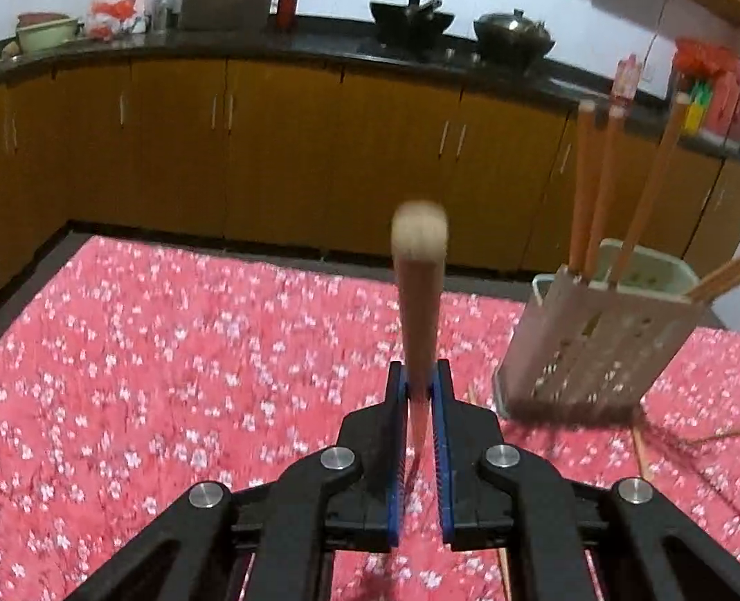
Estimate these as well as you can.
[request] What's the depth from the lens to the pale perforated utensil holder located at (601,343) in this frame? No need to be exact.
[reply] 0.3 m
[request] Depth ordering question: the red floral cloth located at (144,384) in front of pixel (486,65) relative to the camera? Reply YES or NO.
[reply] YES
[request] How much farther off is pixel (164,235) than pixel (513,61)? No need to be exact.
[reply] 0.2 m
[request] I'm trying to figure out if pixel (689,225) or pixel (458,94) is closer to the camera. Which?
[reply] pixel (458,94)
